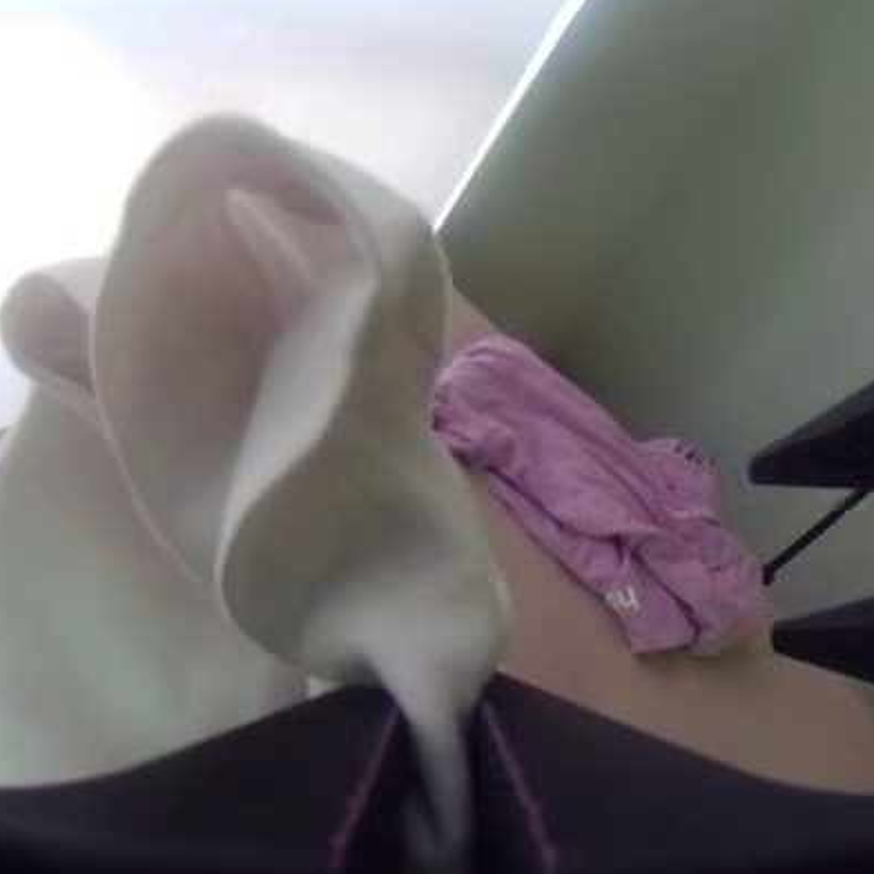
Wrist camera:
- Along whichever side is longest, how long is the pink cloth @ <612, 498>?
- ~30.1 cm
